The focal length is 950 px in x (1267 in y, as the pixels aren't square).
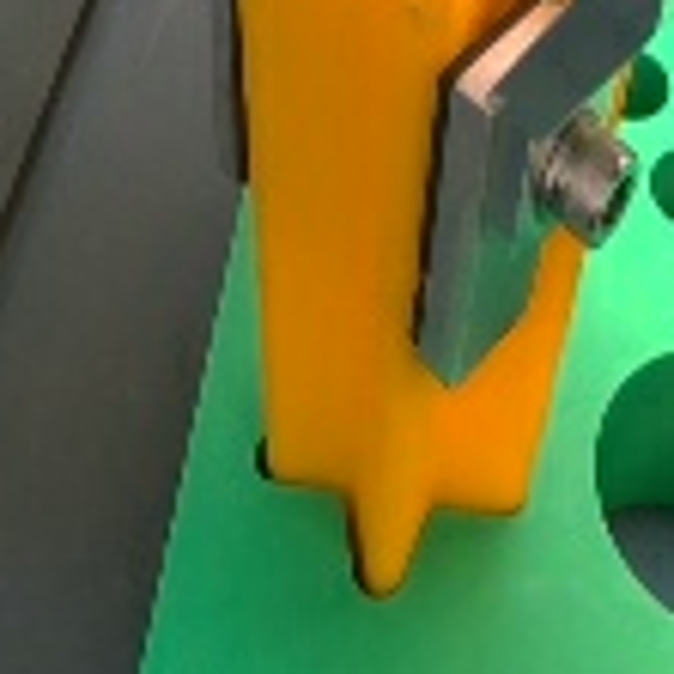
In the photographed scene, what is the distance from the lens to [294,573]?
188 mm

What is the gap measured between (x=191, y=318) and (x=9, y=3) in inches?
4.02

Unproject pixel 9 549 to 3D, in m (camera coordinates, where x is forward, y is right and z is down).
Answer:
(0.248, -0.087, 0.043)

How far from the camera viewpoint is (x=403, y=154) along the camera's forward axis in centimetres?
13.4

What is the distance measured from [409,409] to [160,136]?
185 millimetres

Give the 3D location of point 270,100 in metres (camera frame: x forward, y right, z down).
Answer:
(0.137, -0.010, -0.025)

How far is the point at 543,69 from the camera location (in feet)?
0.391

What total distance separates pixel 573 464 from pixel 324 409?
0.196ft

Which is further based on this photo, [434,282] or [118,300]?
[118,300]

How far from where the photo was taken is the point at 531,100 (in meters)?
0.120

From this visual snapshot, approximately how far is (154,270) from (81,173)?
4.2 cm

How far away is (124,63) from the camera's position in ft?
1.105

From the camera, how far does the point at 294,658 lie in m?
0.180

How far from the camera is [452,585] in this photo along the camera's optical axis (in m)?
0.186

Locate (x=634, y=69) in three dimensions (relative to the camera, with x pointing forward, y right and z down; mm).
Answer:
(262, 80, -54)

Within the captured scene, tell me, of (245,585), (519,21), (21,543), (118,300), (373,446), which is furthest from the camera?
(118,300)

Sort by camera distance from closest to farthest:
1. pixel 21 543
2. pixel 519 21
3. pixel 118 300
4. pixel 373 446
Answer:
pixel 519 21, pixel 373 446, pixel 21 543, pixel 118 300

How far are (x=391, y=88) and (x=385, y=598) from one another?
0.084m

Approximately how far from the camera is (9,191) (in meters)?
0.291

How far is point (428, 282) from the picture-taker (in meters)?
0.141

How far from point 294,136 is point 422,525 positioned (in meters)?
0.072

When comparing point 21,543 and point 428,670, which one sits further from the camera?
point 21,543
